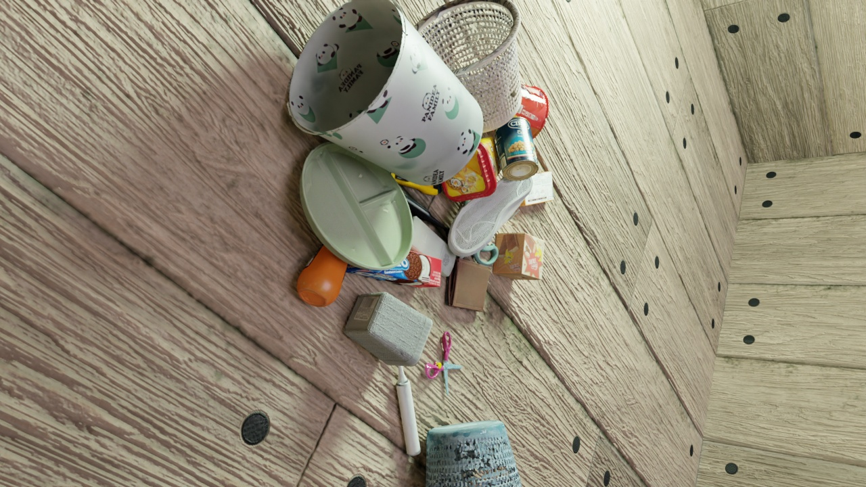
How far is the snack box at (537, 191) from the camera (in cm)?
153.2
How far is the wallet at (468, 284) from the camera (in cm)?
130.2
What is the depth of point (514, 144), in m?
1.23
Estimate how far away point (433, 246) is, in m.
1.20
